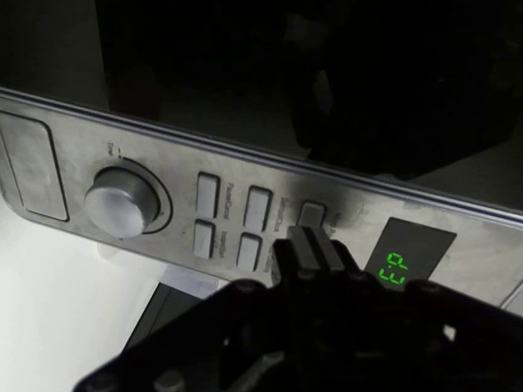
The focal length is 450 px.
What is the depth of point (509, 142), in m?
0.135
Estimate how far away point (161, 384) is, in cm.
8.6
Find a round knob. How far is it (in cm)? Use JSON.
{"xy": [121, 199], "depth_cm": 18.8}
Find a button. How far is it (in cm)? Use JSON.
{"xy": [259, 195], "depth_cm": 17.8}
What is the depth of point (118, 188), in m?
0.187
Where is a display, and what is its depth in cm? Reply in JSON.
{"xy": [412, 244], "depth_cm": 17.2}
